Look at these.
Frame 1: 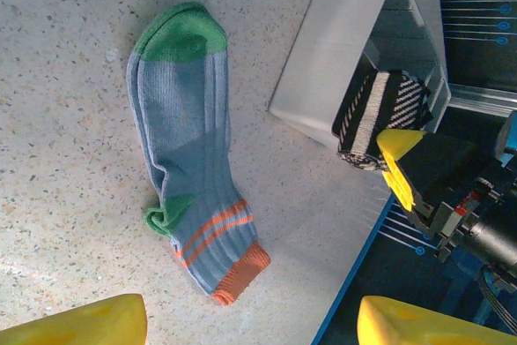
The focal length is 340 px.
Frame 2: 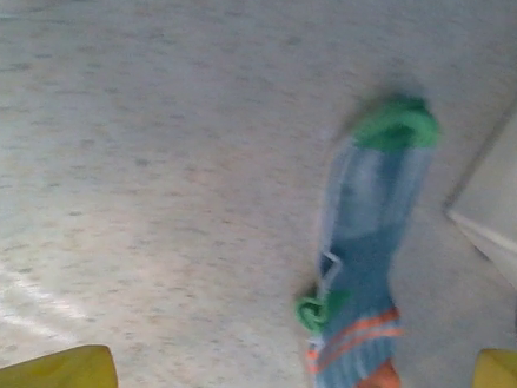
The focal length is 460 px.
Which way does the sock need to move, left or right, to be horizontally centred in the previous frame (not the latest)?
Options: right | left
right
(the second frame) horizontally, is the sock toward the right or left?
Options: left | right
right
